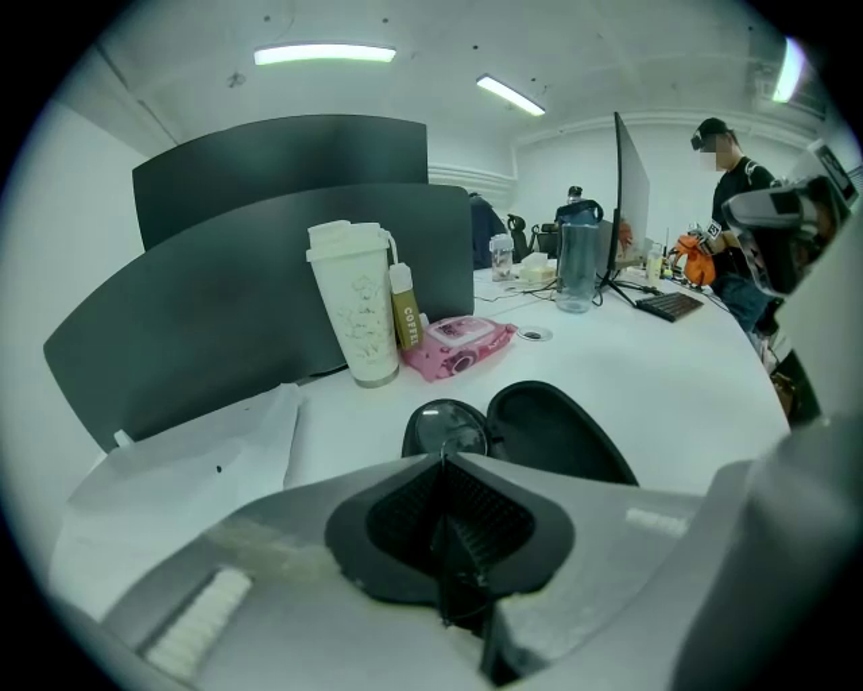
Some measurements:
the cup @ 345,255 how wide roughly 3 inches
